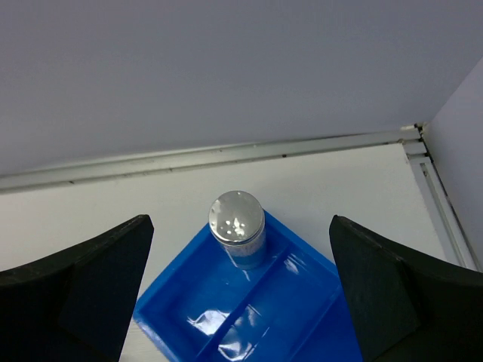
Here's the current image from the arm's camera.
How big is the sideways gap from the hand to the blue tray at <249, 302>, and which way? Around 14mm right.
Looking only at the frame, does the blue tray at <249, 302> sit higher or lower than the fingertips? The blue tray at <249, 302> is lower in the frame.
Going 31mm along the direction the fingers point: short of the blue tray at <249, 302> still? yes
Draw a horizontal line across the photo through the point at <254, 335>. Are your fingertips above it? Yes.
